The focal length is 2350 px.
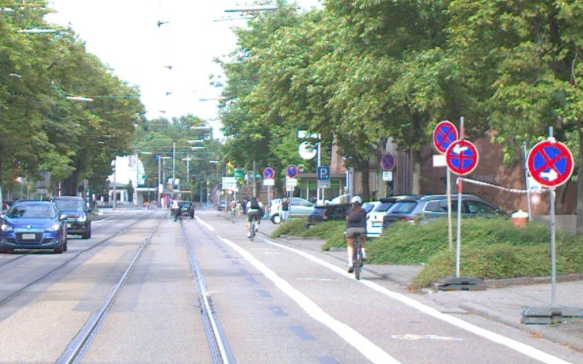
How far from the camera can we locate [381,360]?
2238cm

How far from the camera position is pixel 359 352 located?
23.8 metres

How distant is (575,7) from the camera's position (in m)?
42.6

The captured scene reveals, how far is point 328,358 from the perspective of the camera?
74.7 ft

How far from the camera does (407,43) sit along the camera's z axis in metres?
73.1

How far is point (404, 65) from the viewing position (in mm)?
69824

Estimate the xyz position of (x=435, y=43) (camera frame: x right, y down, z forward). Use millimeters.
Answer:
(4334, -4139, 71091)

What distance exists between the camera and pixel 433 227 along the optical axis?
187ft

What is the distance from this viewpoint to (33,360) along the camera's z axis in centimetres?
2176

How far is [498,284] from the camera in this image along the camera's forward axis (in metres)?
40.7
